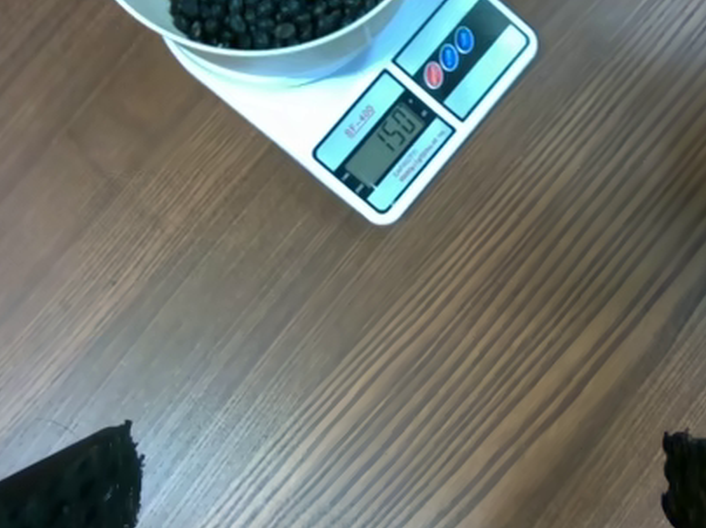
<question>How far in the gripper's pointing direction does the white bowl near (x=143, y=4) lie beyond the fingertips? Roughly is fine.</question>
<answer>9 inches</answer>
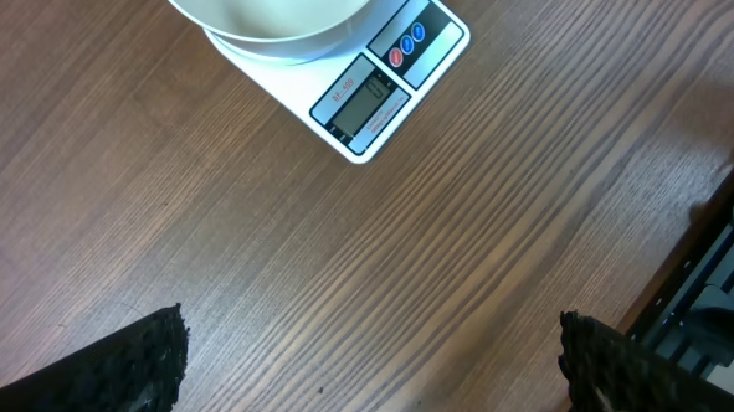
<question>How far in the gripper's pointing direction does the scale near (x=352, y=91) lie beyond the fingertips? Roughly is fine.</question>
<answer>10 inches</answer>
